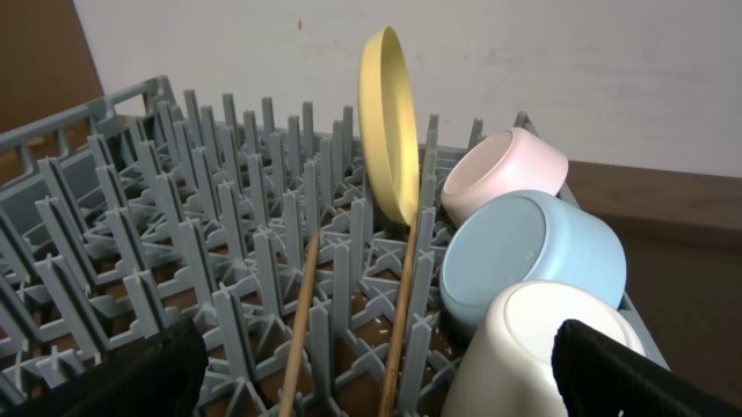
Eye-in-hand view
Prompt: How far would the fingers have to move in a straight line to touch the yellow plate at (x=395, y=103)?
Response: 340 mm, roughly.

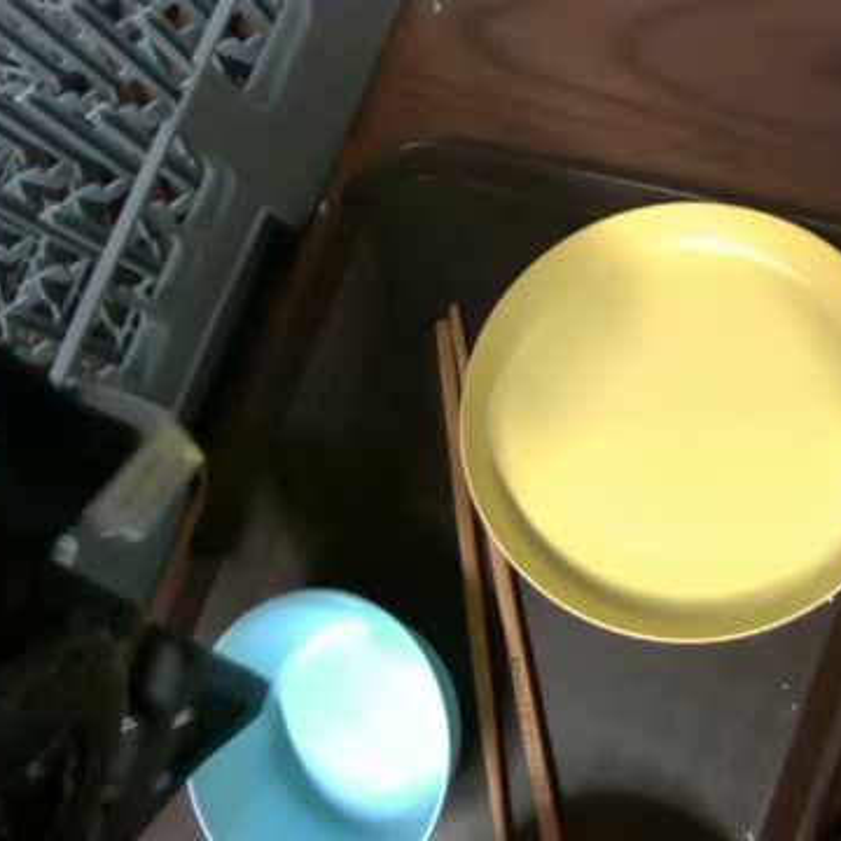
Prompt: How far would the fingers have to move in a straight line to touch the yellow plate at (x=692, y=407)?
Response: 256 mm, roughly.

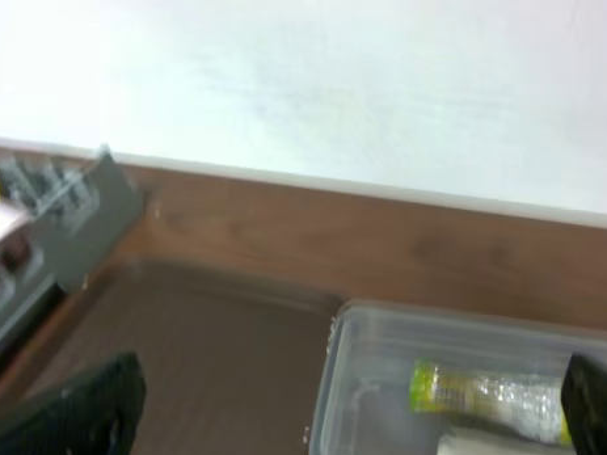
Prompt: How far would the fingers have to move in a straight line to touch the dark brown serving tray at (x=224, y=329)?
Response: 382 mm, roughly.

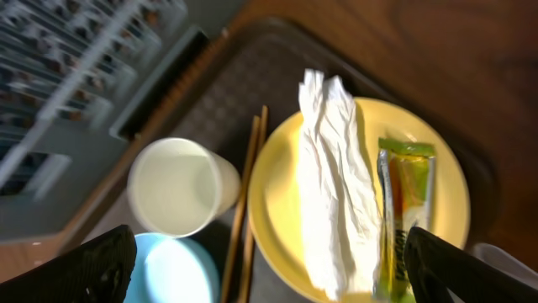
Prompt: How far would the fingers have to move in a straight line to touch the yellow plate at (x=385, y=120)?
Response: 204 mm, roughly.

